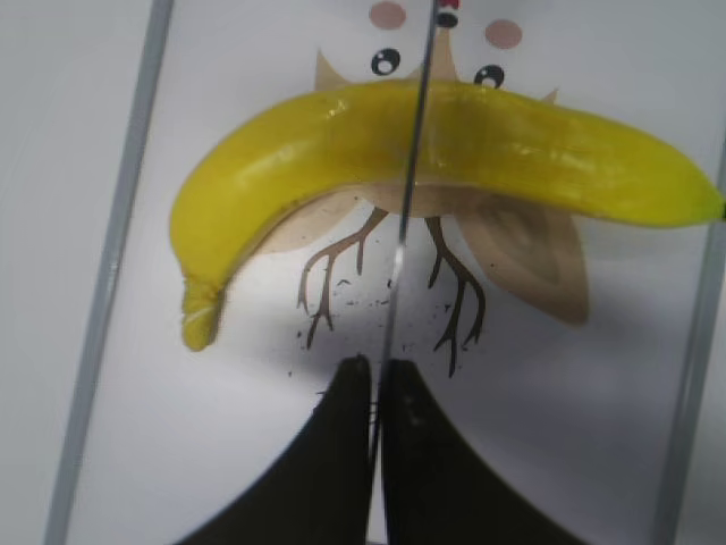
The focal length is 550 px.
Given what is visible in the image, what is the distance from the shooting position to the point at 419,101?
0.560ft

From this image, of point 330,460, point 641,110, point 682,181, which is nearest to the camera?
point 330,460

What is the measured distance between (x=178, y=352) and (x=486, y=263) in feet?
0.39

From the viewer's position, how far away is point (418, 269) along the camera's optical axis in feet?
0.67

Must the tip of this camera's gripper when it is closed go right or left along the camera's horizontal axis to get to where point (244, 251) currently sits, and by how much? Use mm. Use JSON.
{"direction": "left", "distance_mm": 43}

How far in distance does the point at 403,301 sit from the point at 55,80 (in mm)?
158

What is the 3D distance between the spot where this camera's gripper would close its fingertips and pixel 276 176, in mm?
85

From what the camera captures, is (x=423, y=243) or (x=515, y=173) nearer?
(x=515, y=173)

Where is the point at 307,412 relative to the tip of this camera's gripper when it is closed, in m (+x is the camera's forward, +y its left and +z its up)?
(0.088, 0.024, -0.026)

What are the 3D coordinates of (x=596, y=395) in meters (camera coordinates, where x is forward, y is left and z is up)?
(0.201, -0.083, -0.050)

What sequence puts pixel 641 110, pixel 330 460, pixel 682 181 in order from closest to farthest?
pixel 330 460 → pixel 682 181 → pixel 641 110

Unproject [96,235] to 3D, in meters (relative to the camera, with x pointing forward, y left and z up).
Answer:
(0.215, 0.103, 0.008)

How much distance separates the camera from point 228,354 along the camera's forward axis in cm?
21.0

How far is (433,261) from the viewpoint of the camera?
0.20m

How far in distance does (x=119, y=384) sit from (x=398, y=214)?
12.4 cm

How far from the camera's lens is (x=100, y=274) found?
214mm

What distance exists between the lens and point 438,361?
0.670 feet

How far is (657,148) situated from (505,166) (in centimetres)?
4.5

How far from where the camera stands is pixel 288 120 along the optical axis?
17.3 cm

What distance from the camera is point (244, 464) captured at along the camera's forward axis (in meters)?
0.21

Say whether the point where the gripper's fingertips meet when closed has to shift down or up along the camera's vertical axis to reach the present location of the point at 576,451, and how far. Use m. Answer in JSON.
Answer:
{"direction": "down", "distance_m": 0.038}

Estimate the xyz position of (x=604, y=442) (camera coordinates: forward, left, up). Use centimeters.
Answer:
(20.2, -8.6, -6.7)

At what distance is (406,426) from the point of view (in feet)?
0.29

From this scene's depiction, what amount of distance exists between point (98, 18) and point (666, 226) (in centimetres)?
21.5

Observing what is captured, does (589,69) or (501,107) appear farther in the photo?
(589,69)

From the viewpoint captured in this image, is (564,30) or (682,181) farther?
(564,30)
